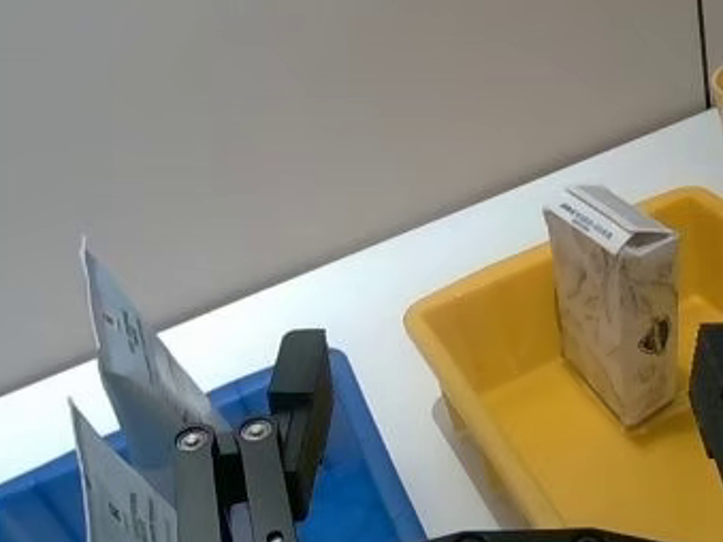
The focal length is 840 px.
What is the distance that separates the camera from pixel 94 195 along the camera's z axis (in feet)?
1.806

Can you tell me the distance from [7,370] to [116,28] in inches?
9.38

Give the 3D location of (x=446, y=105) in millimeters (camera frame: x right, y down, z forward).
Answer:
(62, -120, 605)

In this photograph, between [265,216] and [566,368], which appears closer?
[566,368]

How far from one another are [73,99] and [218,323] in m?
0.171

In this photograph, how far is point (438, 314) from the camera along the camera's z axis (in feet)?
1.432

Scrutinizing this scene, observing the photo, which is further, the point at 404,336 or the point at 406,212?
the point at 406,212

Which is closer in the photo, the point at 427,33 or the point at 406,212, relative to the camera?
the point at 427,33

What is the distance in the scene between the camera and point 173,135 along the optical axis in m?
0.549

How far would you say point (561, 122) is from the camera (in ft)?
2.123

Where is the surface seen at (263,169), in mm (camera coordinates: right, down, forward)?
(-64, -68, 580)

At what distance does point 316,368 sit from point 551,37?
498 mm

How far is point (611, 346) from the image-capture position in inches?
15.86

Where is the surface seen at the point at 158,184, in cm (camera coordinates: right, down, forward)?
(-12.8, -5.6, 56.1)

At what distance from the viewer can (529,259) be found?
44.6 cm

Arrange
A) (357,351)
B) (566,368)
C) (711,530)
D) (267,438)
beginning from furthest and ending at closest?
(357,351) → (566,368) → (711,530) → (267,438)

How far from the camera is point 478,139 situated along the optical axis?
62.8cm

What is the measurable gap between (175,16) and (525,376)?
29.5 cm

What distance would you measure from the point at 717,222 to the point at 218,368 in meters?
0.317

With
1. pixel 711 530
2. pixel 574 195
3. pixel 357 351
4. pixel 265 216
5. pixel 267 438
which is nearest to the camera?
pixel 267 438

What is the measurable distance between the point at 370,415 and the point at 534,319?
0.126 m

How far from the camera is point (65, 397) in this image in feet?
1.847

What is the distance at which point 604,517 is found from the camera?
382 mm
